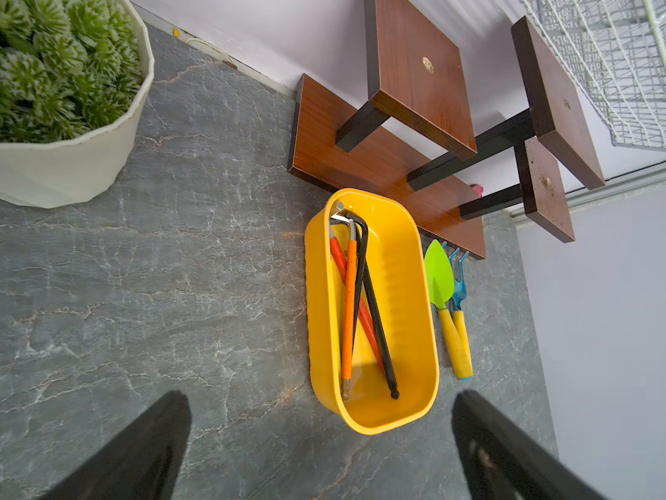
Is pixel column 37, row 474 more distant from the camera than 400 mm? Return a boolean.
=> false
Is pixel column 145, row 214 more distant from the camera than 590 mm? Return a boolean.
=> false
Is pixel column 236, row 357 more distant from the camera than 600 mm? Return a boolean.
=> false
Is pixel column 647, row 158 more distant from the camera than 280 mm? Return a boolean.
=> true
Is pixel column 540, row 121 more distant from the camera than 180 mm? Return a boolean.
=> true
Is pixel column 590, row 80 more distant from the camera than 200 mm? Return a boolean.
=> true
